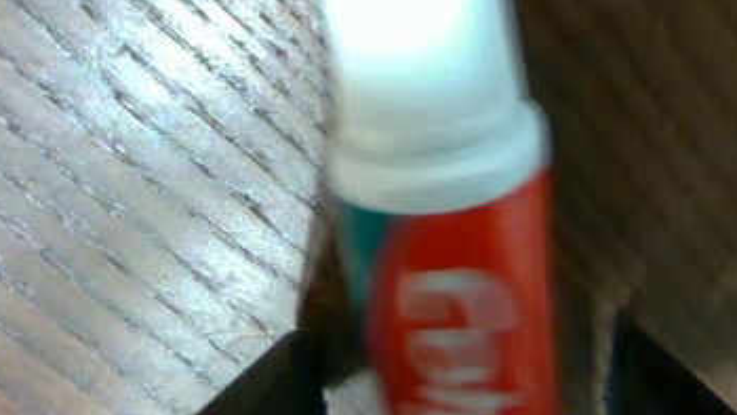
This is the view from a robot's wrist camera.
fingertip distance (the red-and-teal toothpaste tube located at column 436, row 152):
41mm
